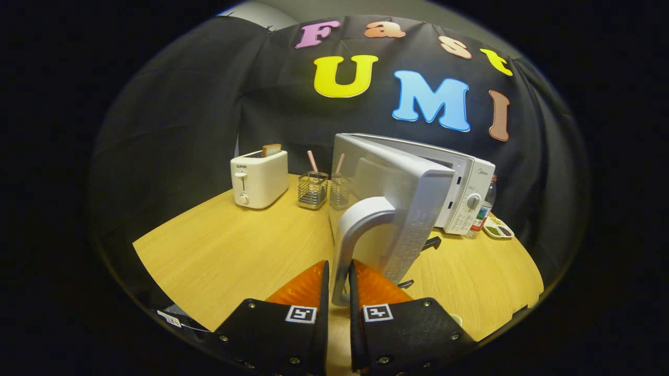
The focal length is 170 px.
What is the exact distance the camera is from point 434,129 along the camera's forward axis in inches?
23.22

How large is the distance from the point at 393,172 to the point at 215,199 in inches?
24.85

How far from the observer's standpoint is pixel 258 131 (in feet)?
2.632

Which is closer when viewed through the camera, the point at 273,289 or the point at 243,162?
the point at 273,289

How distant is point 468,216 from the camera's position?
352 mm

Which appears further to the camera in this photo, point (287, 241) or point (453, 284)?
point (287, 241)

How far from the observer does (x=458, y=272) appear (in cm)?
26.0

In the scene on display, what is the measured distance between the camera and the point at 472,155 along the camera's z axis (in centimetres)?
56.7

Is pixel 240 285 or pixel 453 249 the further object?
pixel 453 249

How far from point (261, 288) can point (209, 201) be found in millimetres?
466

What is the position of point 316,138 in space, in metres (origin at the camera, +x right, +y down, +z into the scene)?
(-0.104, -0.302, 0.759)

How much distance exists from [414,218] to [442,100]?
745 mm

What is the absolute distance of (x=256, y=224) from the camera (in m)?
0.394

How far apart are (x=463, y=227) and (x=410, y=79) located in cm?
69.7

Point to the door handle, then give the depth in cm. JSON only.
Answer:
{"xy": [349, 245], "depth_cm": 12.0}

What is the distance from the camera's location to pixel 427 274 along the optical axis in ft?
0.869

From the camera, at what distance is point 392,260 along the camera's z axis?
0.400 ft

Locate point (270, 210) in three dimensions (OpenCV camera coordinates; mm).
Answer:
(-200, 52, 472)
